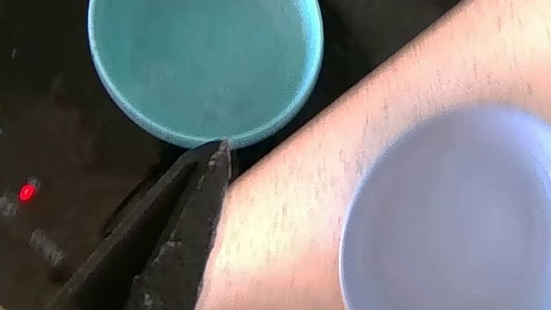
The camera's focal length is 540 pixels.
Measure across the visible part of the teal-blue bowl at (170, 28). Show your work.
Actual size: about 11.6 cm
Opposite edges: (88, 28), (322, 28)
Apparent size = 322 - 88 = 234 px
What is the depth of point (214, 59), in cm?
32.2
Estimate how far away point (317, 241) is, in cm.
36.6
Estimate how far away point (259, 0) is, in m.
0.319
